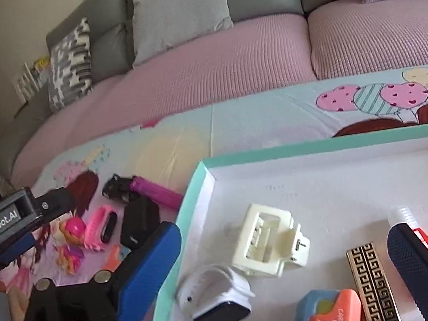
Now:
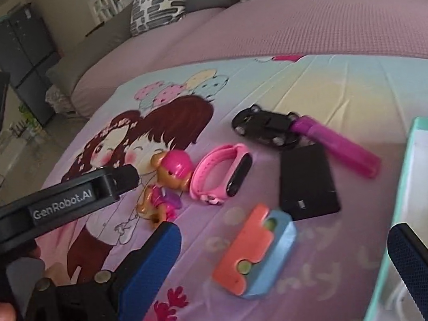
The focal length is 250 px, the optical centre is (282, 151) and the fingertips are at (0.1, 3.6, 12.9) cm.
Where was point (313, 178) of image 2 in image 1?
[135, 221]
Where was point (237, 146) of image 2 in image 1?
[104, 207]
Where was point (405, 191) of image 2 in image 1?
[193, 221]
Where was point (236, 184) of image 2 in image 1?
[107, 234]
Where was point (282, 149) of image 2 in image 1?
[128, 204]
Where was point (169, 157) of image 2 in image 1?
[69, 222]
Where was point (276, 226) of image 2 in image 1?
[122, 257]
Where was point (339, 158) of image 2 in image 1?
[161, 203]
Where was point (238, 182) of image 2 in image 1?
[109, 233]
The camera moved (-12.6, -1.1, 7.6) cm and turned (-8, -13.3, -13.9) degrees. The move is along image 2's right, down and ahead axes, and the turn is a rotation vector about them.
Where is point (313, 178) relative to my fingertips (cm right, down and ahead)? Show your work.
In image 1: (135, 221)
Lens distortion: too large to triangulate
Depth by eye ~ 17.8 cm
Right of the camera = (x - centre x) * depth / focal length = (313 - 282) * 17.8 / 250 = 2.2 cm
Down from the camera = (y - centre y) * depth / focal length = (178 - 151) * 17.8 / 250 = 1.9 cm
Offset = (right, down, depth) - fingertips = (2.2, 1.9, 17.8) - (0.1, 3.6, 12.9) = (2.1, -1.7, 4.9) cm
Between the fingers? no
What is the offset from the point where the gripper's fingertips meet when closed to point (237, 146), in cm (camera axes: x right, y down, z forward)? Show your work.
In image 1: (104, 207)
Lens distortion: too large to triangulate
Depth by eye ~ 23.2 cm
Right of the camera = (x - centre x) * depth / focal length = (237 - 282) * 23.2 / 250 = -4.2 cm
Down from the camera = (y - centre y) * depth / focal length = (146 - 151) * 23.2 / 250 = -0.5 cm
Offset = (right, down, depth) - fingertips = (-4.2, -0.5, 23.2) - (0.1, 3.6, 12.9) = (-4.3, -4.1, 10.3) cm
Between the fingers? no
